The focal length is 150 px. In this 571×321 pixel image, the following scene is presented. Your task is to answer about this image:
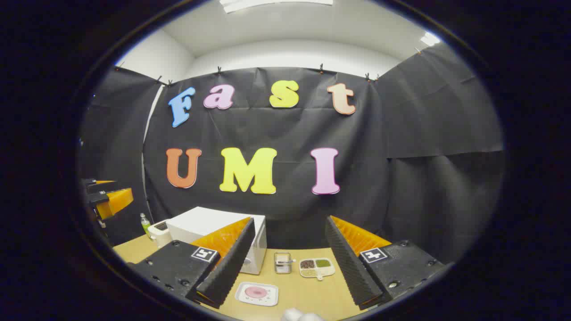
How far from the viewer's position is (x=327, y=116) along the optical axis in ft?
2.888

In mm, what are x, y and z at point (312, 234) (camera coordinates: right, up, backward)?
(167, -536, -834)

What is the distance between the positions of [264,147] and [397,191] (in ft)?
2.949

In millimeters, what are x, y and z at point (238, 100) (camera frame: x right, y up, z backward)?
(-342, 498, -869)

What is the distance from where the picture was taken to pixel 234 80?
864 millimetres

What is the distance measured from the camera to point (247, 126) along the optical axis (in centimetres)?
87.2

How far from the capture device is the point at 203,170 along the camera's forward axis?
2.605ft

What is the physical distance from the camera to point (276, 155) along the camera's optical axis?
872mm

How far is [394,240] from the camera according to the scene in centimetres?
57.7

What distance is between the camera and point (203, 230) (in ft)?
1.457

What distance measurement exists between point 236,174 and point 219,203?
247 millimetres

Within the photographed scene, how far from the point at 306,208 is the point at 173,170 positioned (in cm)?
97.6

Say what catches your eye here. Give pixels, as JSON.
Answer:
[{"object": "counter", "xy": [304, 298]}]

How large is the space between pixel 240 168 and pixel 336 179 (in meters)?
0.604

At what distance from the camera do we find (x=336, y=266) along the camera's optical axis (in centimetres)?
48.1
